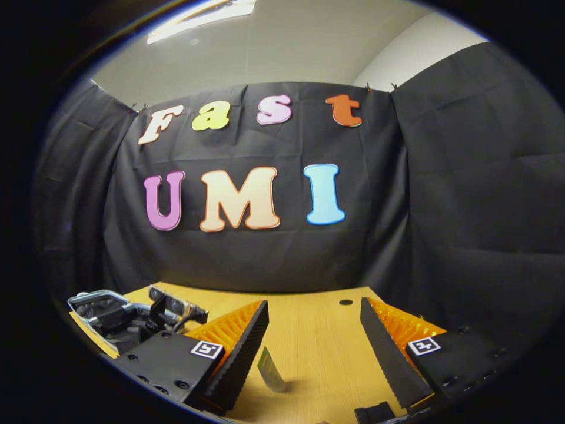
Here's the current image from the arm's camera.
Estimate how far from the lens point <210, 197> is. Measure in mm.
826 millimeters.

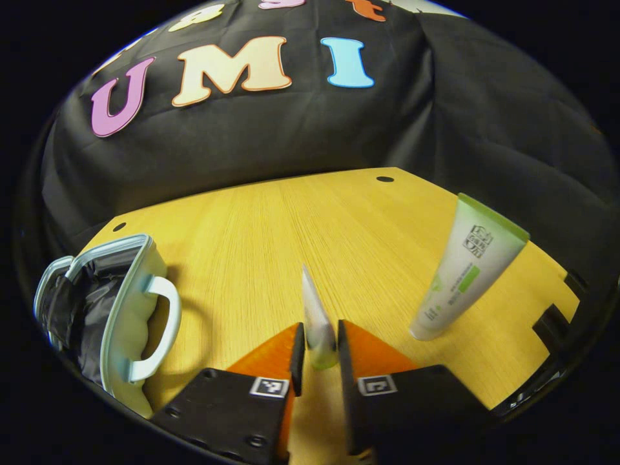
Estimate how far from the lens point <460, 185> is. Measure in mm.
686 millimeters.

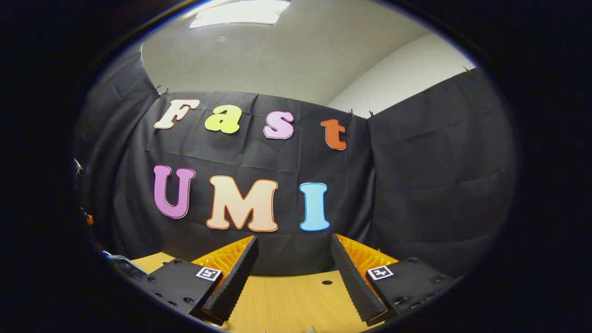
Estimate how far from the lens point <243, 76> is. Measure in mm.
1792 millimeters.

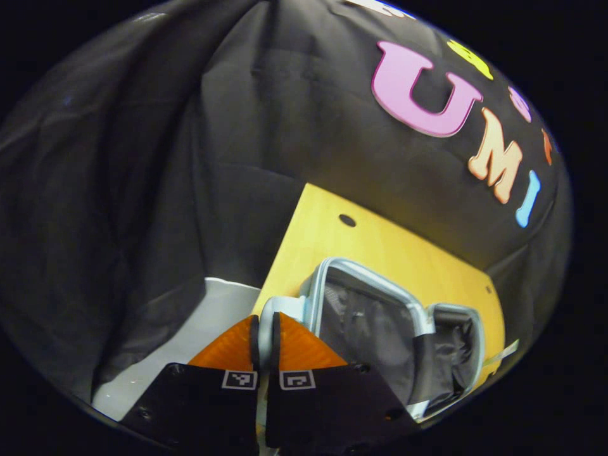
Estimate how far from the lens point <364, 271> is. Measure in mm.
237 millimeters.

